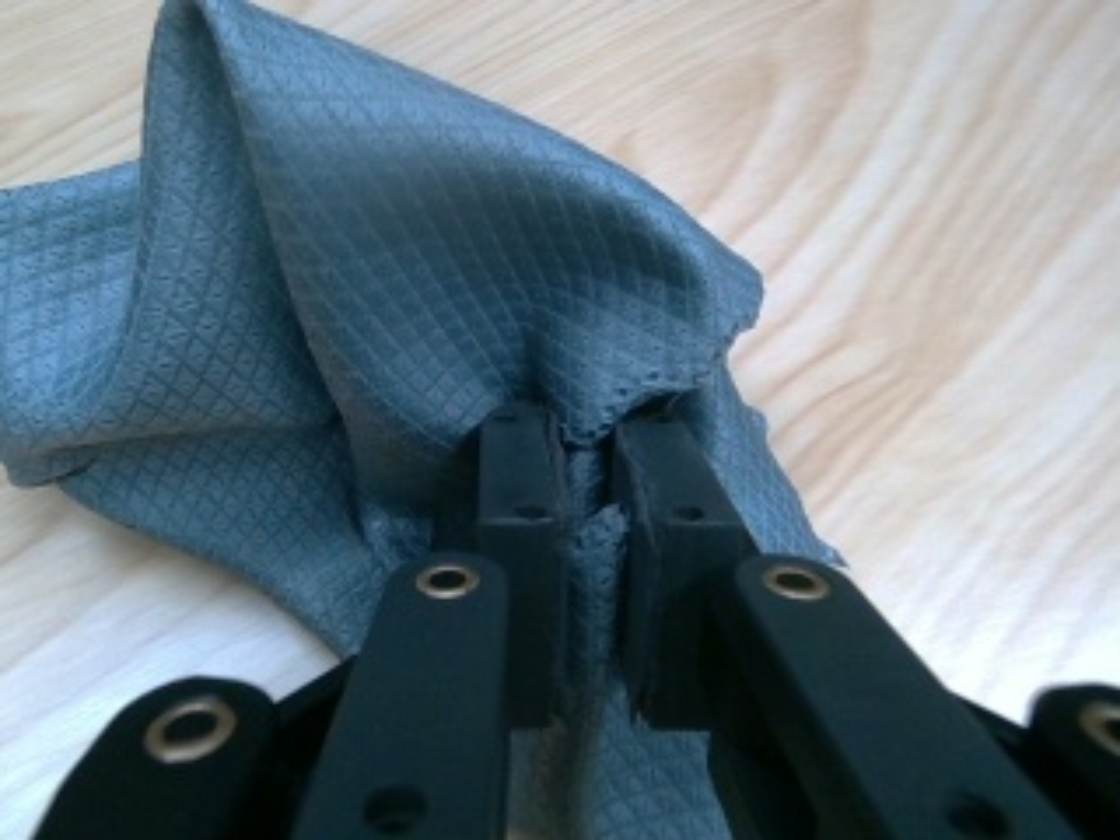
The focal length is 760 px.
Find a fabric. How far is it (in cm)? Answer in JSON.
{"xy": [257, 309], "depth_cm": 9.3}
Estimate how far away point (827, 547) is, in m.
0.115
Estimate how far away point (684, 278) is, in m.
0.095
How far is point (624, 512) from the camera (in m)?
0.089
